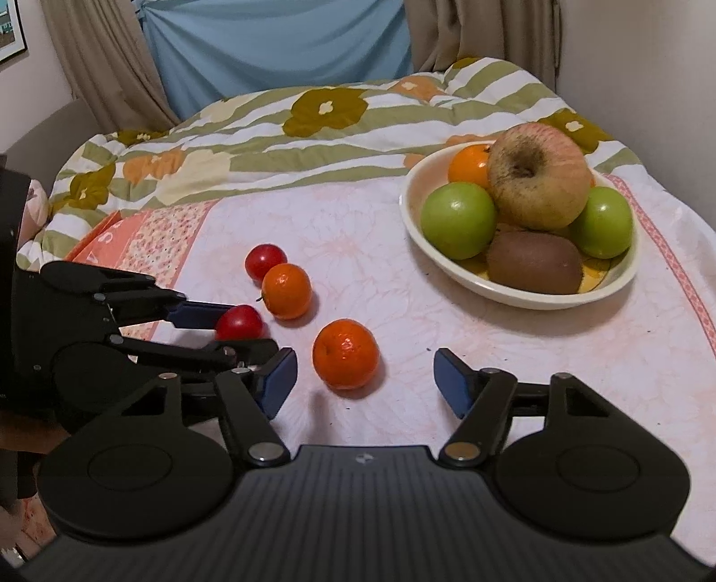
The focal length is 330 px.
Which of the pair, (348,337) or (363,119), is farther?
(363,119)

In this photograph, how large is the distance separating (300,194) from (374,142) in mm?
483

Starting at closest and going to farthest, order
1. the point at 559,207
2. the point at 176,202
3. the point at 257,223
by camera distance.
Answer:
1. the point at 559,207
2. the point at 257,223
3. the point at 176,202

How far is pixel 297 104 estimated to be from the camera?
36.21 inches

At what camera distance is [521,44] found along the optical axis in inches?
39.66

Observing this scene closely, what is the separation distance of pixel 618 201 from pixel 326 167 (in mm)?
604

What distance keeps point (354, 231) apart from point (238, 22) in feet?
4.63

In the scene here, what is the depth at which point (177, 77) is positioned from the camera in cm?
119.1

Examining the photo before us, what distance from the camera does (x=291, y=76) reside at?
4.161 feet

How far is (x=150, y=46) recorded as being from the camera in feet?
3.39

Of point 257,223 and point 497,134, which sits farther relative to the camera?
point 497,134

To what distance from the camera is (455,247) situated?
206mm

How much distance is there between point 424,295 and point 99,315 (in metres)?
0.20

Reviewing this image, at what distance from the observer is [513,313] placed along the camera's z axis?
20.2cm

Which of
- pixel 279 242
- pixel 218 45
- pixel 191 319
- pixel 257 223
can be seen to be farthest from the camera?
pixel 218 45

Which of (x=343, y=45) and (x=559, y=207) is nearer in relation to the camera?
(x=559, y=207)

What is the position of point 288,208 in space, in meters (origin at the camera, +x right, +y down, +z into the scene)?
(-0.071, -0.064, 0.316)

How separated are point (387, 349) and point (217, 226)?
0.22m

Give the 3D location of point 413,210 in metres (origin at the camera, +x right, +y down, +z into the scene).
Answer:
(0.039, -0.048, 0.246)

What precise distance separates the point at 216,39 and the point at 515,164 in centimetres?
152.2

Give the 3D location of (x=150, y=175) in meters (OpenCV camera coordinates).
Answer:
(-0.641, -0.300, 0.830)

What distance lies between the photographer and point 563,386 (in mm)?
76

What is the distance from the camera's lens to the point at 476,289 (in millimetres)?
191
